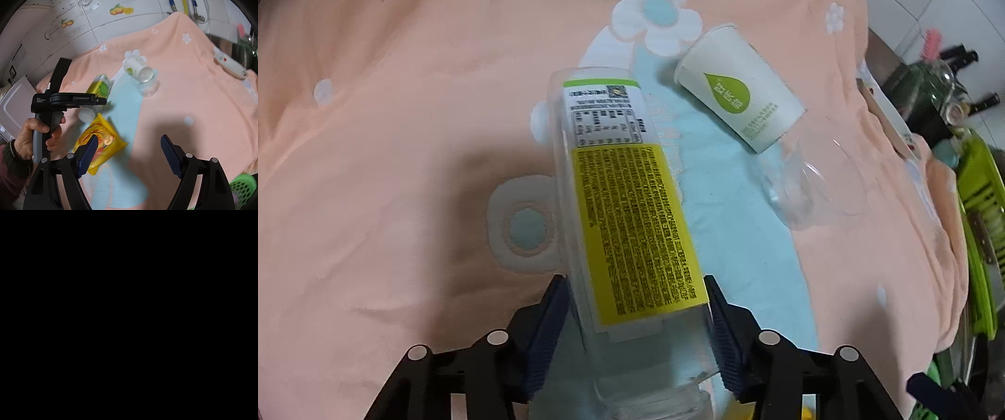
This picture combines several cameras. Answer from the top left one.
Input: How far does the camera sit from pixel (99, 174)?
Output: 148mm.
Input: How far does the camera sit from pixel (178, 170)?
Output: 63mm.
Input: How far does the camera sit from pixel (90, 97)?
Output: 179mm.
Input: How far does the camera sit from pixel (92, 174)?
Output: 145mm.
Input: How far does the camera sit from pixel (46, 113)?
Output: 137mm.
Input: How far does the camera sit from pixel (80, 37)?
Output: 311mm.
